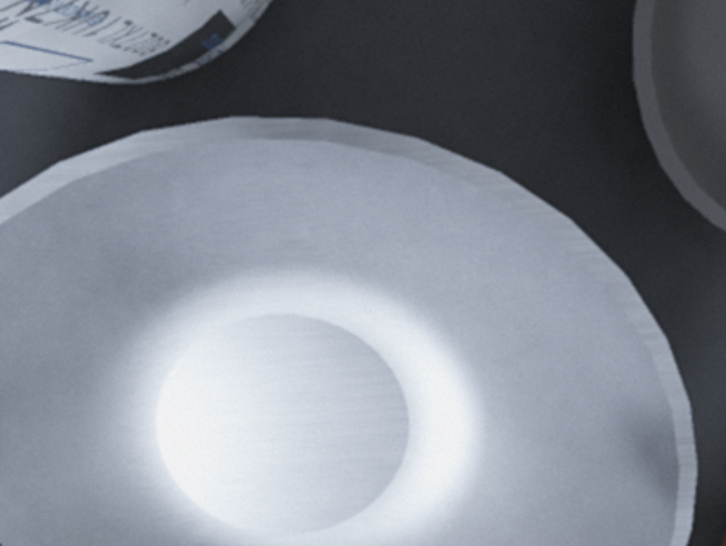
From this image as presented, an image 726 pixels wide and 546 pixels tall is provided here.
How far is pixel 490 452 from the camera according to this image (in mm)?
143

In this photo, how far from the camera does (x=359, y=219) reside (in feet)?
0.375

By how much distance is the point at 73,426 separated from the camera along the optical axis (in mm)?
131

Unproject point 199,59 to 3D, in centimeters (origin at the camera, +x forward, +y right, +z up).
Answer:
(11.0, -3.1, 4.0)

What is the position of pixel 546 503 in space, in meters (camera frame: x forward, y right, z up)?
(0.135, 0.042, -0.053)

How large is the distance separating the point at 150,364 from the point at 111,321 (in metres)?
0.017

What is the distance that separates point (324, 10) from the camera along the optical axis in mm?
124

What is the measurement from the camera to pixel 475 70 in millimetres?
130

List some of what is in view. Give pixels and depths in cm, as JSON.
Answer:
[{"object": "bowl", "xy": [279, 446], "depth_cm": 14.6}]

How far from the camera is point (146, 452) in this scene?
142mm

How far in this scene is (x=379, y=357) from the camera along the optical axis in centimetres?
14.2

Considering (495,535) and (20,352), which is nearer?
(20,352)

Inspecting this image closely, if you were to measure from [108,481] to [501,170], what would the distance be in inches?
4.83

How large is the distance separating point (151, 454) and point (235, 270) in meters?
0.056

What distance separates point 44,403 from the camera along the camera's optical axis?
12.3cm

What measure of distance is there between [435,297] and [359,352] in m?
0.025
